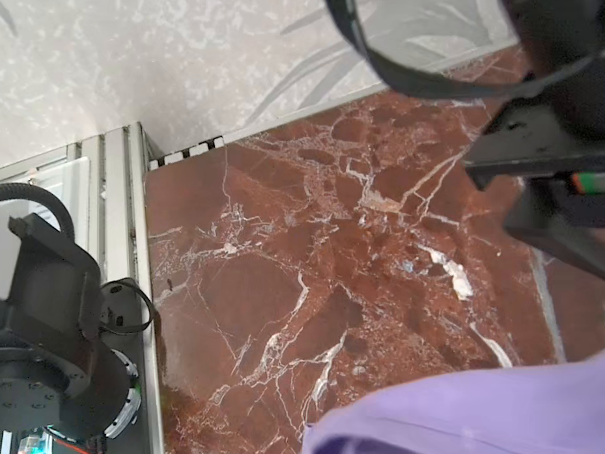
* **Euclidean the surface at [475, 64]–the surface at [170, 423] (millimetres):** 433
* **the surface at [243, 266] depth (millimetres):** 372
* **the surface at [76, 407] distance from lens (millimetres):** 243
